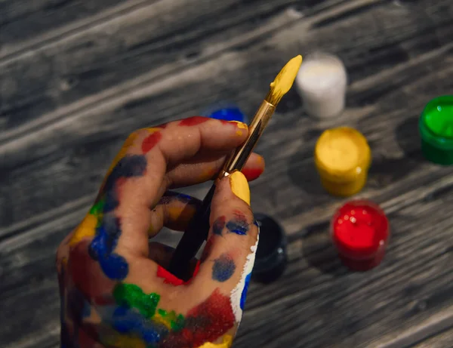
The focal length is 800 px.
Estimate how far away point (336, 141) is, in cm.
47.7
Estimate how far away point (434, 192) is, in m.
0.473
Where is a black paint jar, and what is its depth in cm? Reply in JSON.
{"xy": [269, 250], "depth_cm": 45.3}
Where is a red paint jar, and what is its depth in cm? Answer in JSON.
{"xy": [360, 234], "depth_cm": 46.0}
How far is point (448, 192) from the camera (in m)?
0.472
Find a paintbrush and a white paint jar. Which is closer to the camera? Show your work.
Paintbrush: pixel (230, 167), depth: about 38.7 cm
White paint jar: pixel (322, 84), depth: about 48.4 cm
Comparison: 38.7 < 48.4
Closer to the camera: paintbrush
